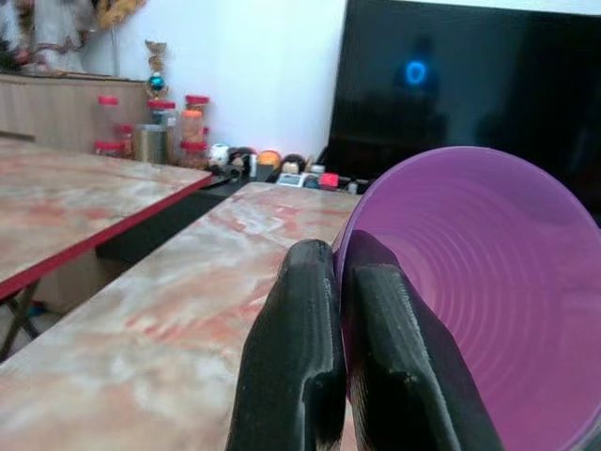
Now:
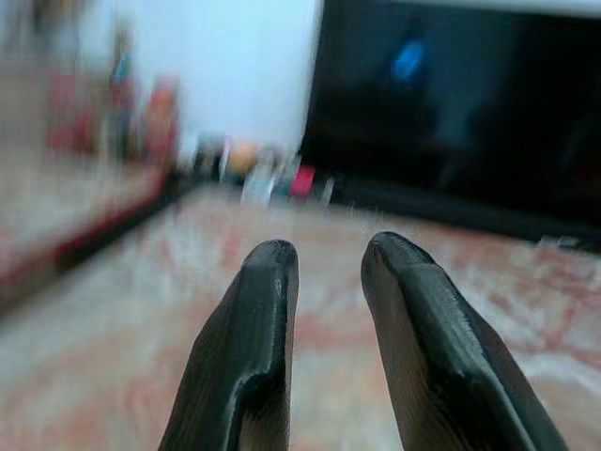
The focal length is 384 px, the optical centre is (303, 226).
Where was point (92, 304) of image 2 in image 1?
[190, 254]
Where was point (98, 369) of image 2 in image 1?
[213, 290]
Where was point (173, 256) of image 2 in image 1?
[242, 226]
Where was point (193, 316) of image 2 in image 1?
[274, 262]
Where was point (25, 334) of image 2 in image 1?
[147, 269]
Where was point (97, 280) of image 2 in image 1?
[186, 239]
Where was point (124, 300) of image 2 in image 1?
[214, 251]
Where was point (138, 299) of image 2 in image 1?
[225, 251]
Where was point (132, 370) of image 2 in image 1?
[240, 291]
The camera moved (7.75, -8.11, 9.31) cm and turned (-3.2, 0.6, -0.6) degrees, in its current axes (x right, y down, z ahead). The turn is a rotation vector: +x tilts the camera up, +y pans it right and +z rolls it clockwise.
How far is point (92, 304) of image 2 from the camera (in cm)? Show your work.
Match in image 1: (190, 254)
Lens distortion: small
Without the rotation = (190, 254) rotated by (3.2, -0.6, 0.6) degrees = (186, 231)
Shift in x = 186 - 92 = 94 px
Pixels from centre = 186 - 303 = -117 px
Depth = (focal length * move right - pixels from centre * move ahead) / shift = (384 * 7.75 - (-117) * 9.31) / 94 = (2976 - (-1089.27)) / 94 = 4065.27 / 94 = 43.2 cm
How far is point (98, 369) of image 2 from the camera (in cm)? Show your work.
Match in image 1: (213, 290)
Lens distortion: small
Without the rotation = (213, 290) rotated by (3.2, -0.6, 0.6) degrees = (209, 267)
Shift in x = 209 - 98 = 111 px
Pixels from centre = 209 - 303 = -94 px
Depth = (focal length * move right - pixels from centre * move ahead) / shift = (384 * 7.75 - (-94) * 9.31) / 111 = (2976 - (-875.14)) / 111 = 3851.14 / 111 = 34.7 cm
